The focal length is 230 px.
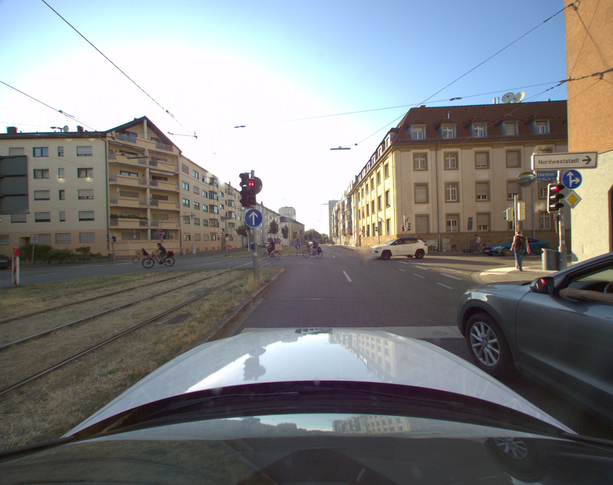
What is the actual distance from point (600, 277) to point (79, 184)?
43.2 m

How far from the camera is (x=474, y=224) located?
24773mm

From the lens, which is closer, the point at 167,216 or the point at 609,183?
the point at 609,183

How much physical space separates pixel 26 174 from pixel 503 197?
34.5 meters

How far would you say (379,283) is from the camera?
8208mm

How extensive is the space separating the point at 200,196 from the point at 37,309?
4088 cm

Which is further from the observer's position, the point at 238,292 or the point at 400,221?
the point at 400,221

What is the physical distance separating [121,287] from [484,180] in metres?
31.5

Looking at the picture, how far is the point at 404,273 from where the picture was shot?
10277mm

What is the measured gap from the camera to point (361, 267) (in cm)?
1278

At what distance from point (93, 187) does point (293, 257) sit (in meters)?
28.7

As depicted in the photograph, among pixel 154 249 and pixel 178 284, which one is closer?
pixel 178 284

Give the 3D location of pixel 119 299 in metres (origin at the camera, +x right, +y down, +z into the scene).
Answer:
(-5.20, 1.57, 6.24)

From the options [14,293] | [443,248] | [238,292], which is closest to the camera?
[238,292]

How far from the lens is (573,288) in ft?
6.69

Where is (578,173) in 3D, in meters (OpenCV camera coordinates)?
(9.63, -2.41, 8.25)

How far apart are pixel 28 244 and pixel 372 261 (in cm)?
3923

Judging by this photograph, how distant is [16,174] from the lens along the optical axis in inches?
288

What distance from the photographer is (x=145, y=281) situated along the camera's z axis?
9423 millimetres

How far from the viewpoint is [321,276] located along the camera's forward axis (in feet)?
31.7

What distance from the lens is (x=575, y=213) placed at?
27.4 ft

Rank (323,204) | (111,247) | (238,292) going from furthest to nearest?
1. (323,204)
2. (111,247)
3. (238,292)

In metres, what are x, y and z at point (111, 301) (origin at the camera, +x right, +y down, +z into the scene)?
(-5.26, 1.57, 6.05)
